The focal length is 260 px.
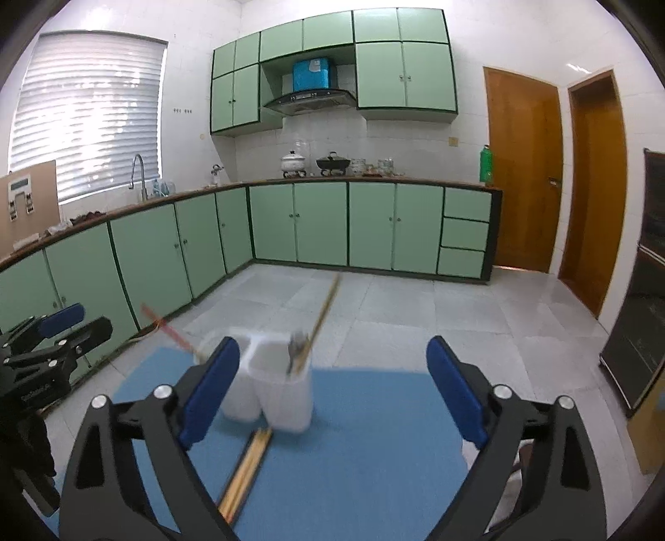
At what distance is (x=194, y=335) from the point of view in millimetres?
1306

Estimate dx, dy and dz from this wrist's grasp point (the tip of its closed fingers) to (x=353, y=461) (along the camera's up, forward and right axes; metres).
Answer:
(-0.208, 0.134, 0.024)

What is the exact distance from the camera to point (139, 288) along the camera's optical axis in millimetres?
1190

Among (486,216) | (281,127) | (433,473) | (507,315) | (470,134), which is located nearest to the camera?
(433,473)

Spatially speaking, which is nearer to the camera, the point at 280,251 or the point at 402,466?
the point at 402,466

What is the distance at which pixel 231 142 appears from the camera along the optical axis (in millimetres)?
2471

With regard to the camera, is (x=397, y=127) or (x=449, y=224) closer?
(x=449, y=224)

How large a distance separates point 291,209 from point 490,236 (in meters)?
1.622

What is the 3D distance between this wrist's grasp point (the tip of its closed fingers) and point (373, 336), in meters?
1.251

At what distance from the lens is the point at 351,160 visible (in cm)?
210.4

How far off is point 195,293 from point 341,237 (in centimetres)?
121.5

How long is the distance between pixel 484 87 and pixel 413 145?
1.003 meters

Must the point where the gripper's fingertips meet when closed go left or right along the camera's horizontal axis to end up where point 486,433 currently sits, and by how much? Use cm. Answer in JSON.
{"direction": "right", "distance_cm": 4.6}

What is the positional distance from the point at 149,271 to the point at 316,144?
1913 millimetres

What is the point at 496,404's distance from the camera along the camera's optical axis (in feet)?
0.204

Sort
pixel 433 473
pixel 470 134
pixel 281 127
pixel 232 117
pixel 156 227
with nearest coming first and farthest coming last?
pixel 433 473
pixel 156 227
pixel 470 134
pixel 232 117
pixel 281 127

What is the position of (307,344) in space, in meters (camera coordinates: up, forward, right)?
(-0.090, 0.308, -0.032)

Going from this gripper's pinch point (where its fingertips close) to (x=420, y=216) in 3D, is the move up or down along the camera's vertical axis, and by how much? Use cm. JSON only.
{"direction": "up", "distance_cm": 45.1}

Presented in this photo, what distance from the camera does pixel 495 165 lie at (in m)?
1.861

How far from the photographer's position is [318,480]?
0.774 ft

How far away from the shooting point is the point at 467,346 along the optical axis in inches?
46.42

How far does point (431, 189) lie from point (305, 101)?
4.220ft

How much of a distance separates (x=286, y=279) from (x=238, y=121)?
1.589 metres

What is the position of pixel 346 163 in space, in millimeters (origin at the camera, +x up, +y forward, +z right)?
(932, 2061, 113)

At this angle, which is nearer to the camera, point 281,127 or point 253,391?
point 253,391

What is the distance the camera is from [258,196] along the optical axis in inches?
84.22

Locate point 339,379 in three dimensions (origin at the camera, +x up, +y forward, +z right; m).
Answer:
(-0.183, 0.407, 0.011)
